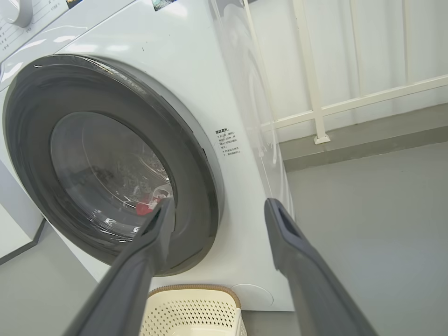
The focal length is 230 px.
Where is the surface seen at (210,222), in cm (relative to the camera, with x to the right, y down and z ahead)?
(-2.4, 9.3, 39.0)

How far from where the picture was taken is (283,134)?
1359 mm

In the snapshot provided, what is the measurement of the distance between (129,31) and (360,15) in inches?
44.57

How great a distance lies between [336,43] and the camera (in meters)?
1.12

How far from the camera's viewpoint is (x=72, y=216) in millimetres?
519

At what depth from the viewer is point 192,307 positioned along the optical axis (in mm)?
577

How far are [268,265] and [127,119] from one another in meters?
0.39

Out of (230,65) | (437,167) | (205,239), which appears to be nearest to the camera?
(230,65)

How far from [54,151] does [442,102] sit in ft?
5.34

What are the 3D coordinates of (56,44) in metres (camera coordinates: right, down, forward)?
(-0.272, -0.200, 0.364)

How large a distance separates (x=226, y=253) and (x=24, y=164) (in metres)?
0.47

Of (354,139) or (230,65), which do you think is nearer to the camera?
(230,65)

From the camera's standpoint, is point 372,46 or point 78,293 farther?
point 372,46

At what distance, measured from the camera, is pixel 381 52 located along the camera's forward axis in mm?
1089

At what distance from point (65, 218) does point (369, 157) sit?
121.8 centimetres

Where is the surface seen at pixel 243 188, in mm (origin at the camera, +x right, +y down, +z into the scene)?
(34, 36, 406)

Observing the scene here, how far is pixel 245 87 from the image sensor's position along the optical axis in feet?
1.36

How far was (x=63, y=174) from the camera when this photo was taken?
0.50 meters

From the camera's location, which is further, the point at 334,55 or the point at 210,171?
the point at 334,55

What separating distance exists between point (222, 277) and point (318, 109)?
100.2cm

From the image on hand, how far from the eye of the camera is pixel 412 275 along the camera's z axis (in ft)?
1.80

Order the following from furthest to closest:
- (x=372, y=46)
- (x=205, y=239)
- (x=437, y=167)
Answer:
1. (x=372, y=46)
2. (x=437, y=167)
3. (x=205, y=239)

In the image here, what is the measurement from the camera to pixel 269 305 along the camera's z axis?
539 mm
